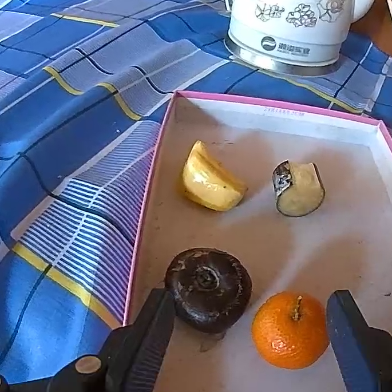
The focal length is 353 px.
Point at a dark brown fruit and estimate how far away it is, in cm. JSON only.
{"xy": [209, 289], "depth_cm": 17.2}
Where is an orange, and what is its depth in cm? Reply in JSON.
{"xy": [290, 336], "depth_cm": 15.1}
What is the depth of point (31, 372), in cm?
15.5
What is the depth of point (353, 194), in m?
0.270
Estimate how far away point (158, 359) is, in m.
0.096
